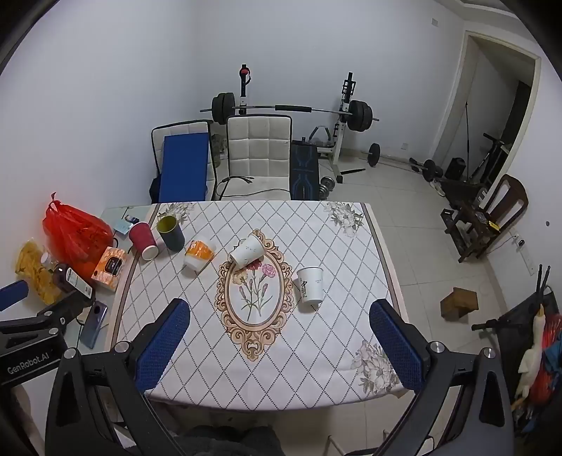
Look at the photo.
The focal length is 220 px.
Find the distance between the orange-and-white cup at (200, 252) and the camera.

Approx. 22.4 inches

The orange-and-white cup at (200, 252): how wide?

Approx. 3.1 inches

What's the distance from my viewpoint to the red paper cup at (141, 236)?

Approx. 23.1 inches

